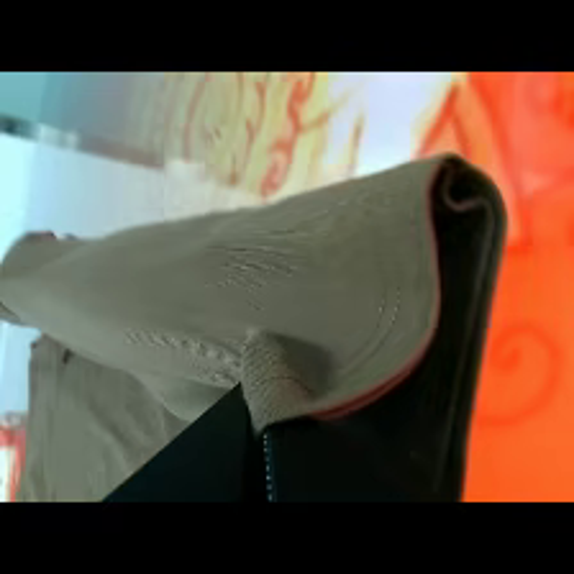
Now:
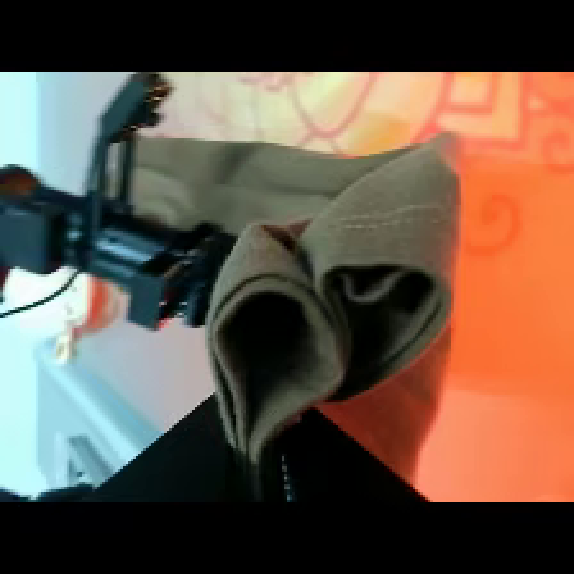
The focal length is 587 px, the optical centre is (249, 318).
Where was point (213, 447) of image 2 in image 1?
on the gripper
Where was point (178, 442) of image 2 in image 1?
on the gripper
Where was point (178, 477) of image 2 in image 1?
on the gripper
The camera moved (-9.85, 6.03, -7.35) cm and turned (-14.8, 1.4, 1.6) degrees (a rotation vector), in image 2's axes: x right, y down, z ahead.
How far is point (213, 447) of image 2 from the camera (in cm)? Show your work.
Match in image 1: it moves with the camera, so can't triangulate
Depth ≈ 12.6 cm
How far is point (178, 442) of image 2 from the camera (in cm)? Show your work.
Match in image 1: it moves with the camera, so can't triangulate
Depth ≈ 12.9 cm
